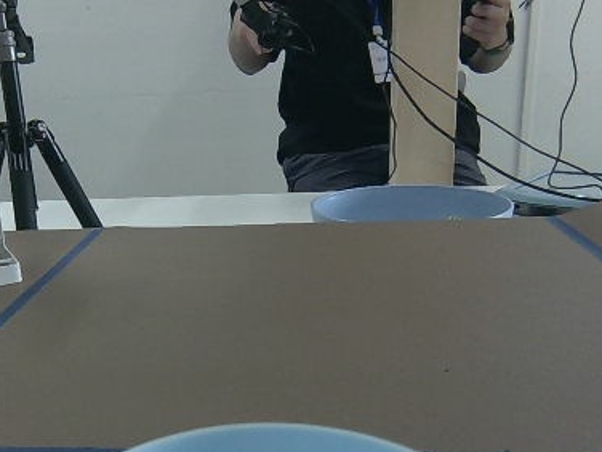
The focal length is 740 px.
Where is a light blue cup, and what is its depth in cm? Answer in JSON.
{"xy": [385, 202], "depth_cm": 82.7}
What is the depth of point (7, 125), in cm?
83.2
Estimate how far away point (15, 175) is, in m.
0.825
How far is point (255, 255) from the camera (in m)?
0.578
